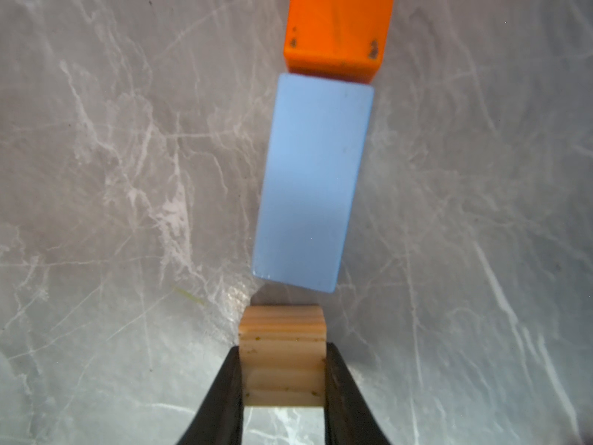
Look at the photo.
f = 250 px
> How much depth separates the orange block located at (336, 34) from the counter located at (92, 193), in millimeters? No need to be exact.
27
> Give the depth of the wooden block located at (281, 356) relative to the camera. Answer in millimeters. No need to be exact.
85
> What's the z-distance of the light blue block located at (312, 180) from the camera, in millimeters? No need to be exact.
77
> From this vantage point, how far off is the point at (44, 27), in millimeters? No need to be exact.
88
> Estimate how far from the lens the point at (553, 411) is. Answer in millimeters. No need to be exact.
99
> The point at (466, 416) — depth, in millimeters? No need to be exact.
102
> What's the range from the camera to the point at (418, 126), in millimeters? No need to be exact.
86
